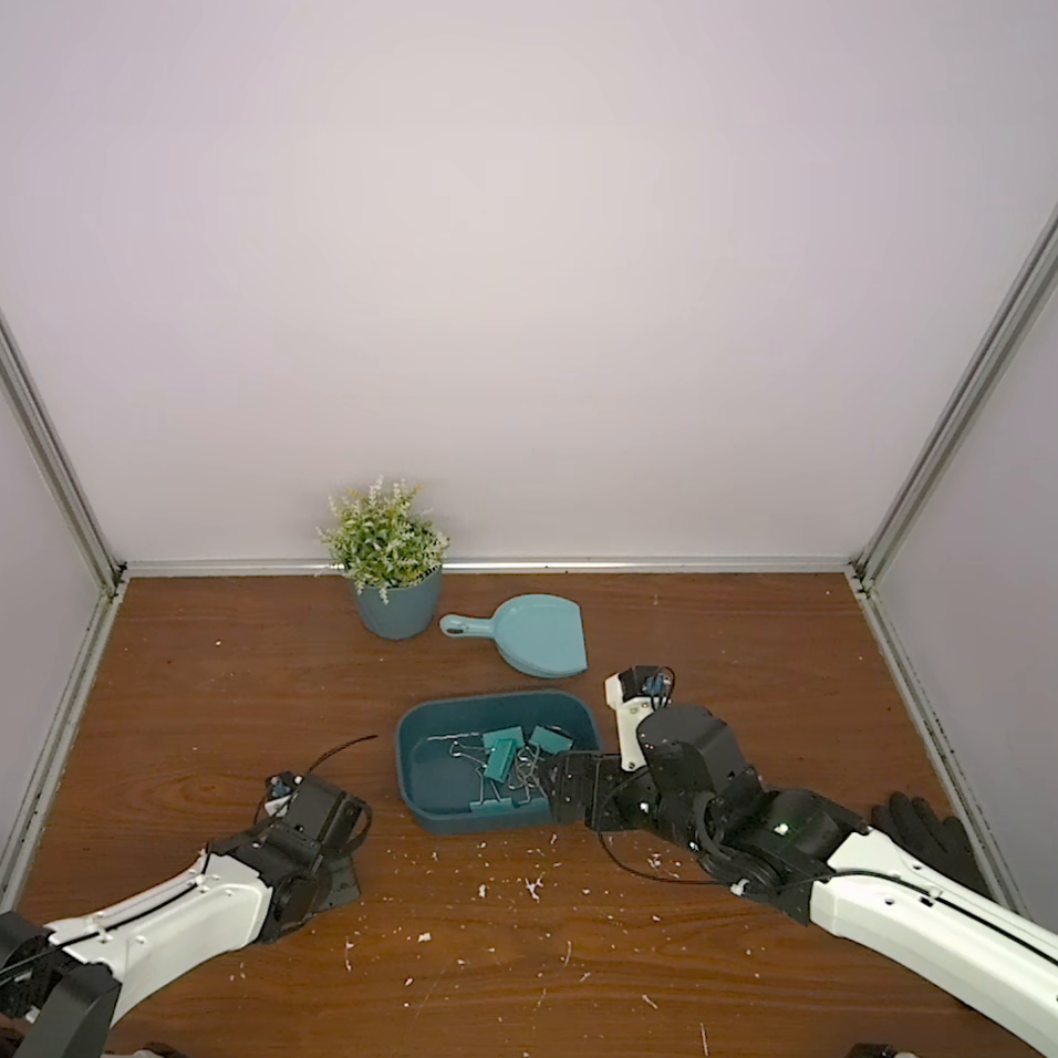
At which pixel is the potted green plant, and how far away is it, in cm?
(381, 537), 102.9 cm
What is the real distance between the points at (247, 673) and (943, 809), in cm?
91.1
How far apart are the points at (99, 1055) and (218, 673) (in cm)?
70.3
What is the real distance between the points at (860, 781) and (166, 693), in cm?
91.3
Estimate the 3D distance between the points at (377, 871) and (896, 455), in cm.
88.7
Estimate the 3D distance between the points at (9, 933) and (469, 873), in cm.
54.7
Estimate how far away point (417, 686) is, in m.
1.108
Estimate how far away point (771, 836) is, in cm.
55.9
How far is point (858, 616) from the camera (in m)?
1.182
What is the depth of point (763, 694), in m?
1.096
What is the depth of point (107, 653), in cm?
115.7
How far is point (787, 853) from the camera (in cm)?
54.5
